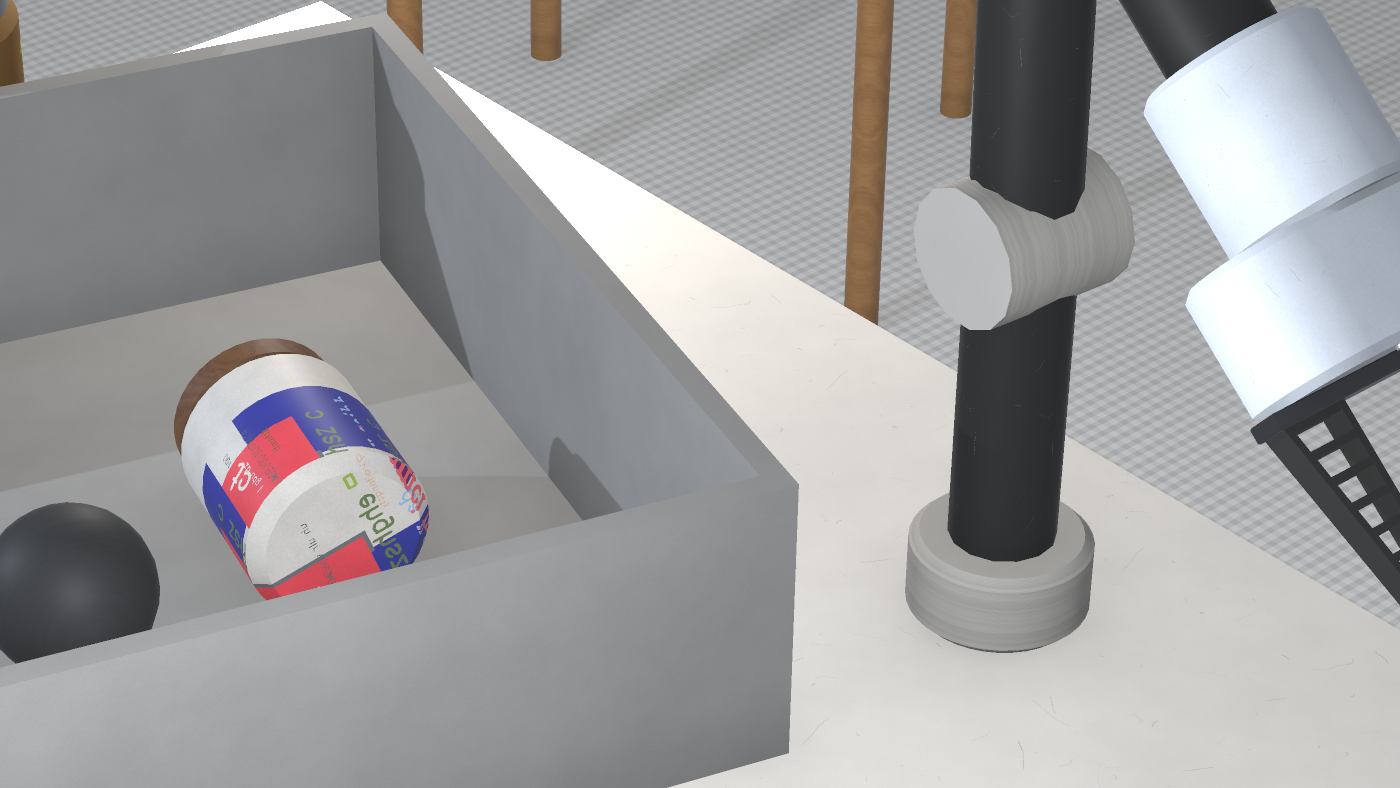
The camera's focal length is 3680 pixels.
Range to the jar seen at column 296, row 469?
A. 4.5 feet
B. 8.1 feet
A
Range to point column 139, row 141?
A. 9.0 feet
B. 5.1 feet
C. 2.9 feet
B
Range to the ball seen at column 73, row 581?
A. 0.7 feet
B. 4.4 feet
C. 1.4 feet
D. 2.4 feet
B
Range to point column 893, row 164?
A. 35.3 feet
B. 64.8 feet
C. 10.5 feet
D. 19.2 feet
C
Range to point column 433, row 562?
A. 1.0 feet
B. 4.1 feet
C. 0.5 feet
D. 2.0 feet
B
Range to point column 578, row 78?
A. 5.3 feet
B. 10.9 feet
B
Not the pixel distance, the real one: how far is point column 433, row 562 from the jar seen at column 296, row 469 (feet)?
0.5 feet
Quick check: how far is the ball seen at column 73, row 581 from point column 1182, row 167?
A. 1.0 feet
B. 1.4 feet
B
